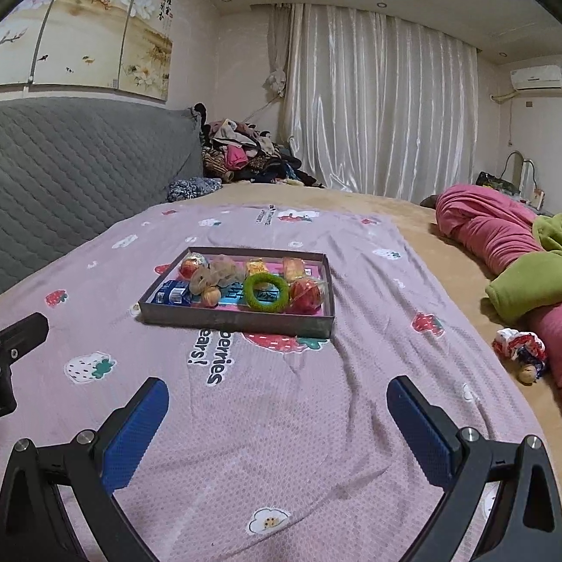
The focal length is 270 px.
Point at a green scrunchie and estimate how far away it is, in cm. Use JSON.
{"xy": [261, 278], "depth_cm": 43.5}
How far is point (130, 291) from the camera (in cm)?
44.5
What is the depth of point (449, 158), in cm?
218.1
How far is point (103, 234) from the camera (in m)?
0.680
